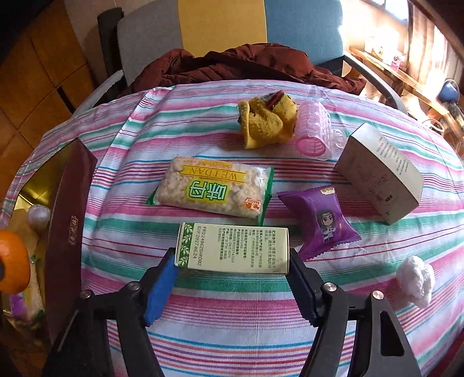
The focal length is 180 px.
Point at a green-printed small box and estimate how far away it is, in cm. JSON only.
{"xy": [234, 248], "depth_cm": 10.4}
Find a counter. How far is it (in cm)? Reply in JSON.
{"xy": [232, 304], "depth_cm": 12.2}
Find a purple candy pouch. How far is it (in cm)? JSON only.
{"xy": [319, 220], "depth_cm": 12.1}
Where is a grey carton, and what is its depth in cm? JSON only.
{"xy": [379, 174], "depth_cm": 12.5}
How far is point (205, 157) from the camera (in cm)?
19.1
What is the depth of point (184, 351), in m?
0.102
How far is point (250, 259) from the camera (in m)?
0.099
